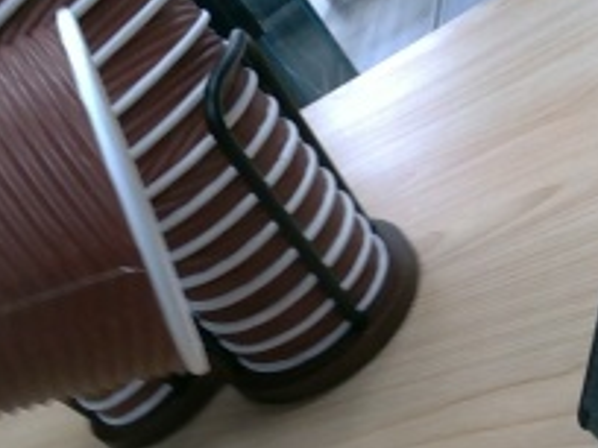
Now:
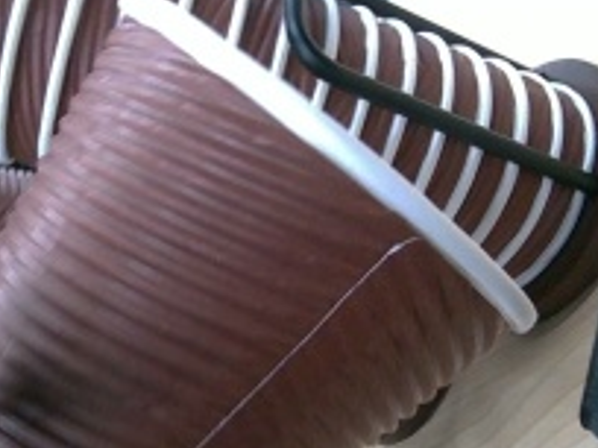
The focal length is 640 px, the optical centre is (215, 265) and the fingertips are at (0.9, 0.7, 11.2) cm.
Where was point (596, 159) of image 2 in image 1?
[370, 305]
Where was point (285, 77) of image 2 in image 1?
[183, 120]
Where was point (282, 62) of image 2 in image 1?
[189, 107]
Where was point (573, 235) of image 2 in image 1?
[327, 351]
